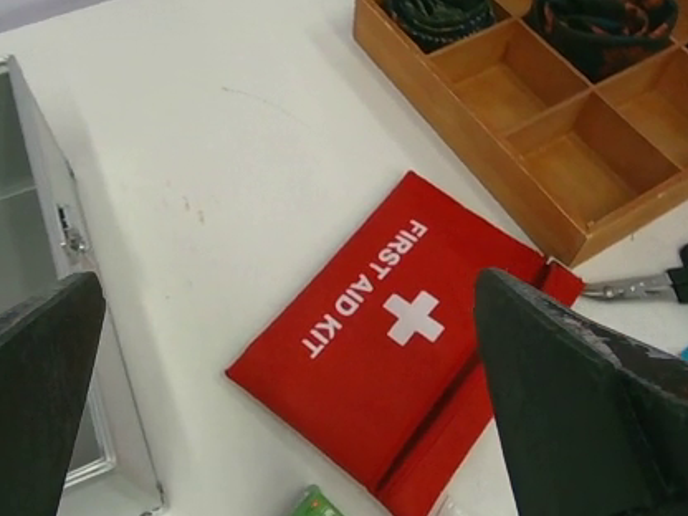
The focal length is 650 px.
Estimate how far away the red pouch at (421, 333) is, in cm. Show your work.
Physical span ~ 17.5 cm
Edges: (323, 449), (506, 235)
Apparent span = sqrt((506 - 323)**2 + (449 - 235)**2) = 282 px
Depth = focal length * physical span / apparent span = 650 * 17.5 / 282 = 40.3 cm
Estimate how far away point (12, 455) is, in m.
0.10
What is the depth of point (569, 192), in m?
0.45
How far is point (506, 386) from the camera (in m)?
0.12
